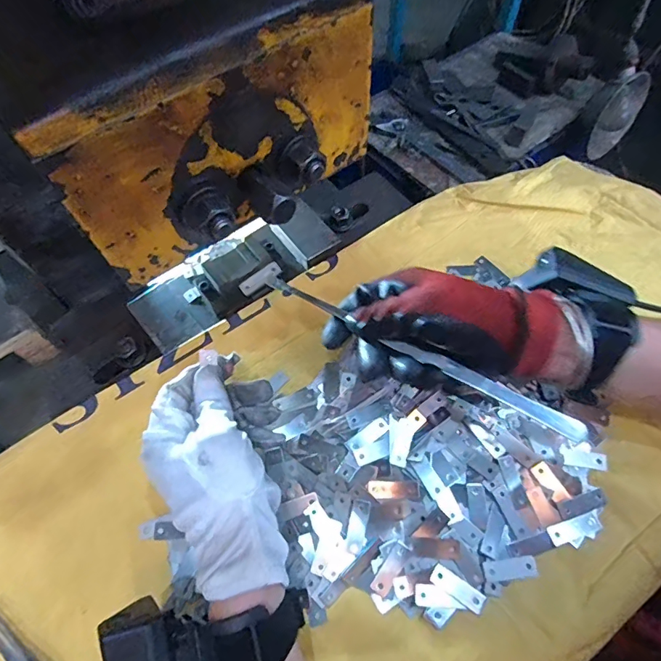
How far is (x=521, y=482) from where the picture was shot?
1.036 ft

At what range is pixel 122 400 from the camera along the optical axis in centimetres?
35.6

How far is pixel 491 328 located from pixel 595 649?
0.677 feet

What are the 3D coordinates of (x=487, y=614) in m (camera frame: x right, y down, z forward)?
(0.099, 0.180, 0.280)

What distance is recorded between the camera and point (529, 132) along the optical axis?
835 mm

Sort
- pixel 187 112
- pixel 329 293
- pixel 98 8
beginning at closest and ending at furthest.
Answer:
pixel 98 8, pixel 187 112, pixel 329 293

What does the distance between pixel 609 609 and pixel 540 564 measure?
44 mm

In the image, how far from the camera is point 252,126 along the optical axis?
0.217 meters

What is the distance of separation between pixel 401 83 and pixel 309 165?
794 millimetres

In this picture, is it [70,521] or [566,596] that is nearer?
[566,596]

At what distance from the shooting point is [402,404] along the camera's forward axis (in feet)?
1.101

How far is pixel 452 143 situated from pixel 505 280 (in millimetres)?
497

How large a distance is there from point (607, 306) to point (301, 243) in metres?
0.260

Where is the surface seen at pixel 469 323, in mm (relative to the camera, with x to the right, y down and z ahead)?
(86, -4, 274)

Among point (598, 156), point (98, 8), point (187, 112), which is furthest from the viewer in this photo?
point (598, 156)

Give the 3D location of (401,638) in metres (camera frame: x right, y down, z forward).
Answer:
(0.044, 0.193, 0.277)

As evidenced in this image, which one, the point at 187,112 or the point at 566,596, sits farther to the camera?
the point at 566,596

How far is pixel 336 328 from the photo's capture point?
1.095 ft

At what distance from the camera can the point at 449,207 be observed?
1.454 ft

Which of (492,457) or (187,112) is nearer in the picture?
(187,112)

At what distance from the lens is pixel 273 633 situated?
0.227m

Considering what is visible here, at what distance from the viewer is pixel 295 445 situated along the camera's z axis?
330 millimetres

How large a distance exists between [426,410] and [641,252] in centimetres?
26.2
